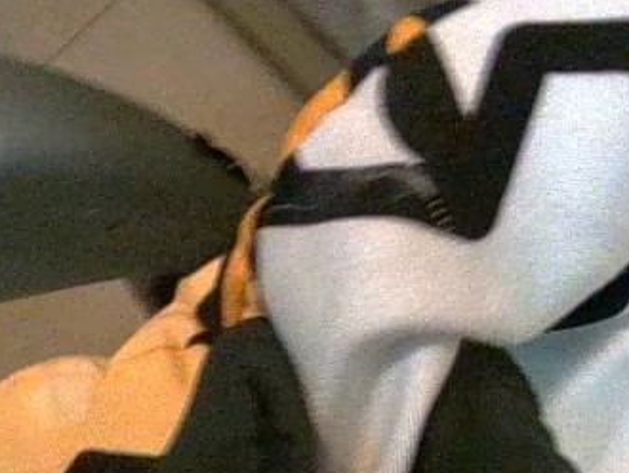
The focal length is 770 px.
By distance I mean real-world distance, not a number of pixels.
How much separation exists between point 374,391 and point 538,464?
1.6cm

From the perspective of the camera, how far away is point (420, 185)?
7.5cm

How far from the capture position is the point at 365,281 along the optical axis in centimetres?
7.2

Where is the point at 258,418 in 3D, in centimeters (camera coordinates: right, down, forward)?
(-0.5, 1.6, 6.6)

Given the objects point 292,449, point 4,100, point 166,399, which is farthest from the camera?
point 4,100

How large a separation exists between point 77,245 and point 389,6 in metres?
0.161

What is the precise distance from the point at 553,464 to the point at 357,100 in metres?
0.041

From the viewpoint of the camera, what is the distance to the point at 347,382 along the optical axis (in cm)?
7.1

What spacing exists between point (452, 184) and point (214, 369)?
1.14 inches

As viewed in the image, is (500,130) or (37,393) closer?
(500,130)

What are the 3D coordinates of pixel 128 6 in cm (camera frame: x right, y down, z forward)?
(-21.8, -26.7, 91.0)

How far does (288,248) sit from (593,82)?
0.109 feet

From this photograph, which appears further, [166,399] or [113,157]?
[113,157]

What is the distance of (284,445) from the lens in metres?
0.065

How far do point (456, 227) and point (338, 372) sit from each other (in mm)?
18

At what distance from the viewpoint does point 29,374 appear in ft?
0.385

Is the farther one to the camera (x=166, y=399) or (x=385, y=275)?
(x=166, y=399)

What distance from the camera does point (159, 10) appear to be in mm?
896

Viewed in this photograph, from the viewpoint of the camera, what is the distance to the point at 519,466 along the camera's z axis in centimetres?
6.2

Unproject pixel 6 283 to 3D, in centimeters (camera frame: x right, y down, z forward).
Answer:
(-10.9, 1.7, 26.8)

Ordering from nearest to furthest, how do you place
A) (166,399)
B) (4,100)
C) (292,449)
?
(292,449), (166,399), (4,100)

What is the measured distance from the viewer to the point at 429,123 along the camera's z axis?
0.252 feet

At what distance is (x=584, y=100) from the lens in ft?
0.246
